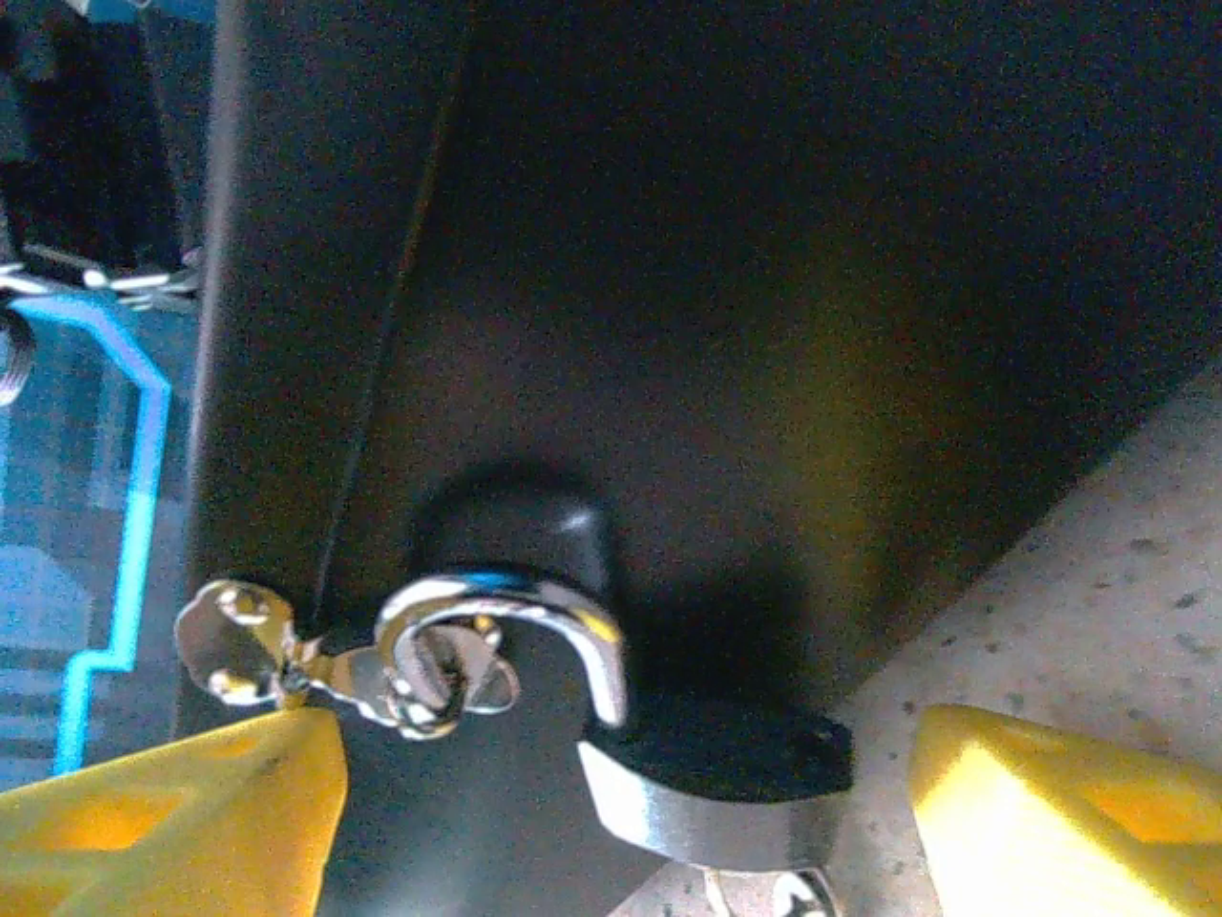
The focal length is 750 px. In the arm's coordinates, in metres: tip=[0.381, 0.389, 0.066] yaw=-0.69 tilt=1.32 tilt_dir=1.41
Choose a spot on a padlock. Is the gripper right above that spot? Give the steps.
Padlock: pixel (711, 780)
Going straight down, the gripper lands at: (624, 743)
Error right in the image: about 0.009 m
Error up in the image: about -0.006 m
Image right, in the arm's axes = (cos(yaw), sin(yaw)) = (cos(-0.69), sin(-0.69)) = (0.771, -0.637)
Image up, in the arm's axes = (-sin(yaw), cos(yaw)) = (0.637, 0.771)
Move = error right * image right + error up * image up = 0.009 * (0.771, -0.637) + (-0.006) * (0.637, 0.771) = (0.003, -0.010) m
Goal = tip + move = (0.381, 0.389) + (0.003, -0.010) = (0.384, 0.379) m
Distance to move = sqrt(0.003^2 + (-0.010)^2) = 0.010 m
Lined up (within 0.02 m)? 0.010 < 0.02, so yes
